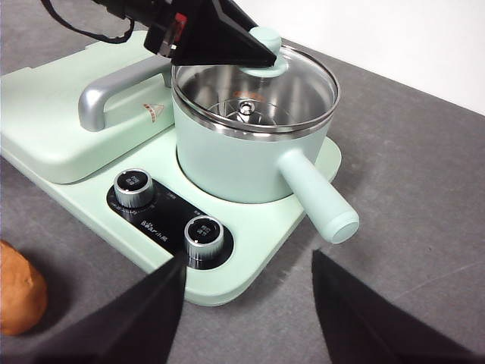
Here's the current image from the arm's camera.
Q1. Up or down in the image to point at the potato seen at (24, 287)?
A1. down

Q2. Does reaching the potato seen at (24, 287) mean moving the hand left or right?
A2. left

Q3. Along the direction of approach, how far does the potato seen at (24, 287) lie ahead of the tips in centimetres?
A3. about 11.5 centimetres

